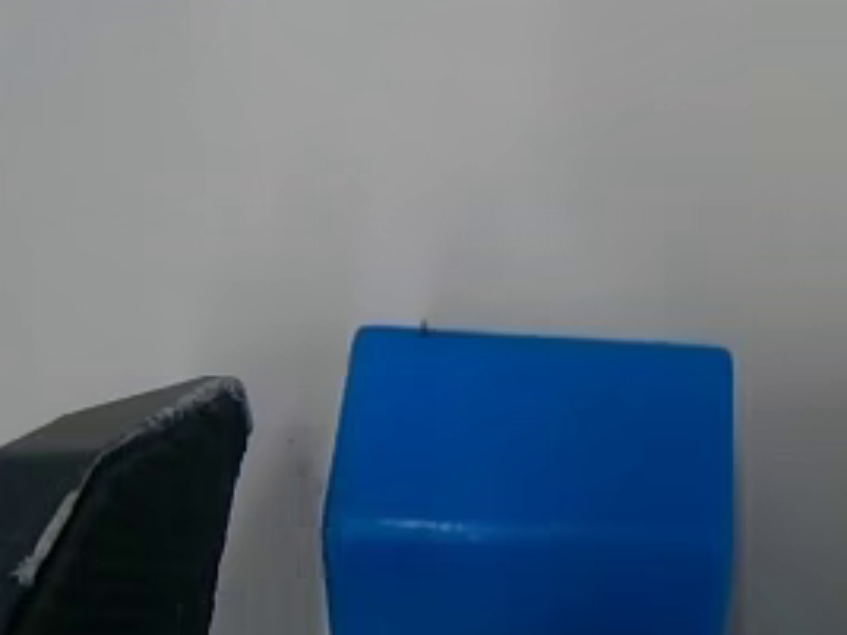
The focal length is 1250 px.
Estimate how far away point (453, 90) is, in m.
0.142
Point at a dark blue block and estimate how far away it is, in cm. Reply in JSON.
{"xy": [529, 519], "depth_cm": 8.6}
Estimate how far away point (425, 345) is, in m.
0.094
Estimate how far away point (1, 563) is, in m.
0.065
